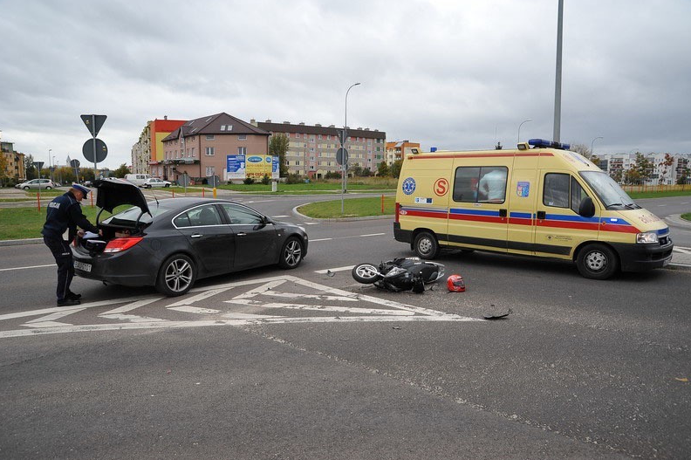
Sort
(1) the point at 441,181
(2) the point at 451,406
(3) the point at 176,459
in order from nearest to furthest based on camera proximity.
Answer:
(3) the point at 176,459
(2) the point at 451,406
(1) the point at 441,181

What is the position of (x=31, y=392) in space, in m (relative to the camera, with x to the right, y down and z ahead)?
(-2.55, 1.32, 4.02)

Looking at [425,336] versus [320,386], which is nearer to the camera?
[320,386]

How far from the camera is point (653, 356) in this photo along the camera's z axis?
4.88 metres

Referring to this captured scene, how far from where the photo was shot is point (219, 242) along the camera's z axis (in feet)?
26.2

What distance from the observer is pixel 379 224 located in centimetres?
1855

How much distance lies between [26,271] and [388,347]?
25.1 feet

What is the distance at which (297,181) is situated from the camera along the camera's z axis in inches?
2839

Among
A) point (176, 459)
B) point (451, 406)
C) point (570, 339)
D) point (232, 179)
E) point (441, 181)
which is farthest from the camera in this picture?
point (232, 179)

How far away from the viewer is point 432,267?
8.02m

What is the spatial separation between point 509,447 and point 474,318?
10.0ft

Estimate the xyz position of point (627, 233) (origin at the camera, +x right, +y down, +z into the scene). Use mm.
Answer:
(4682, 58, 8196)

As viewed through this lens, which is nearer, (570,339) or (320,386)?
(320,386)

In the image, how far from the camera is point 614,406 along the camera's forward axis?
150 inches

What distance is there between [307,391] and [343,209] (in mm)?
18623

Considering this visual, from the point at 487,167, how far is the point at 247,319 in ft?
19.5

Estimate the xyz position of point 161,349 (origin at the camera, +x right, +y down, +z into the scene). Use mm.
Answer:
(-1871, 1217, 5032)

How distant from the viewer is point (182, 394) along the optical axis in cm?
397

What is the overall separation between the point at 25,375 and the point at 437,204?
8.02 m

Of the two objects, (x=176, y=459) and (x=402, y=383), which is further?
(x=402, y=383)

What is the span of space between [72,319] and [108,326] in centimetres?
62

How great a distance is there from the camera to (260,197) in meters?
38.9

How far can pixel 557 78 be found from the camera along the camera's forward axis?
46.0 ft
